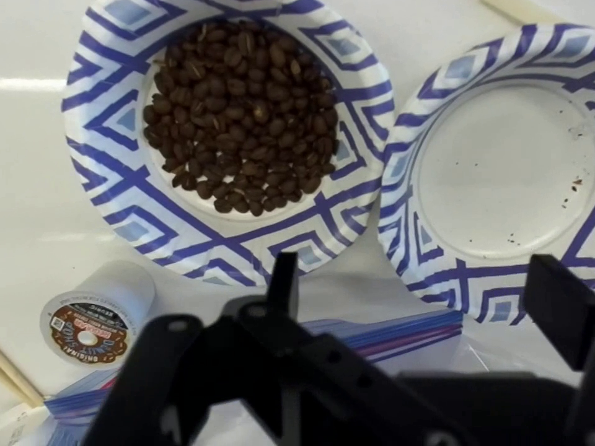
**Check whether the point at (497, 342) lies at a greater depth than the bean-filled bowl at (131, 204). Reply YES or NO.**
YES

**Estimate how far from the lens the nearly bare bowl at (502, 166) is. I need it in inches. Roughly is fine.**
It's about 10 in away.

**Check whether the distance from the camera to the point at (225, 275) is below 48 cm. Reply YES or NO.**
YES

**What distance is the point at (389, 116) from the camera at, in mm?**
Depth: 201 mm.

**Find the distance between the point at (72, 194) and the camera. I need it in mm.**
Looks like 260 mm.

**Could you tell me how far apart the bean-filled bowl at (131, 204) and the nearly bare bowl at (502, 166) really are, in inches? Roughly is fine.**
The distance is about 8 in.

